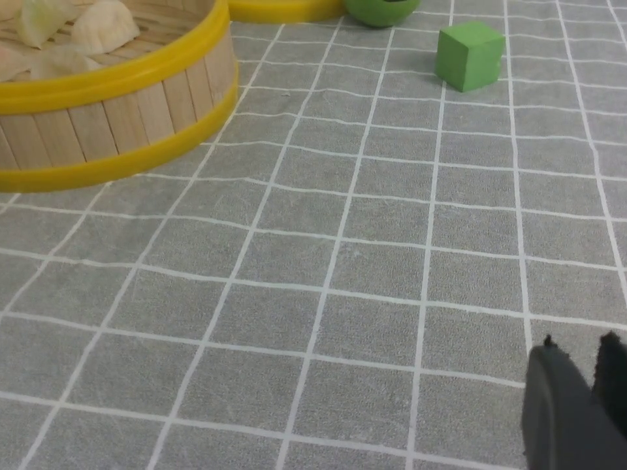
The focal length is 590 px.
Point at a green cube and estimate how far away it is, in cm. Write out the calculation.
Location: (471, 44)
Edges: (437, 52), (500, 60)
Size in the image = √((500 − 437)² + (60 − 52)²) = 64 px
True size ≈ 4.6 cm
Depth = focal length × true size / size in the image = 590 × 4.6 / 64 = 42.4 cm
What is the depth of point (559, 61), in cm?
47.1
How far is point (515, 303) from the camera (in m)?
0.286
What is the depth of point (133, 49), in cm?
42.8
